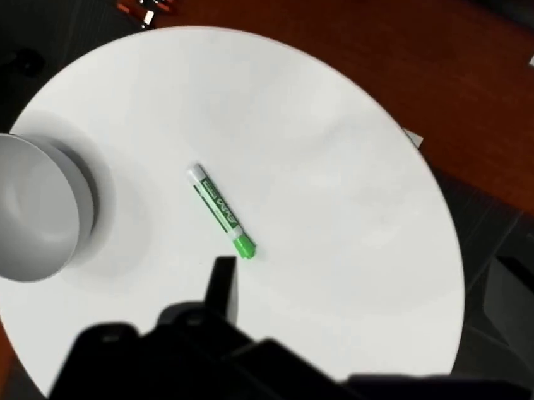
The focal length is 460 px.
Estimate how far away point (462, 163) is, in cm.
120.9
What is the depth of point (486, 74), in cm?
113.9
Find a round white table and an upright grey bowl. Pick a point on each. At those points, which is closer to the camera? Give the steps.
Round white table: pixel (320, 151), depth ~ 48.1 cm
Upright grey bowl: pixel (14, 208), depth ~ 59.3 cm
Depths: 48.1 < 59.3
Closer to the camera: round white table
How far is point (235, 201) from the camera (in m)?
0.520
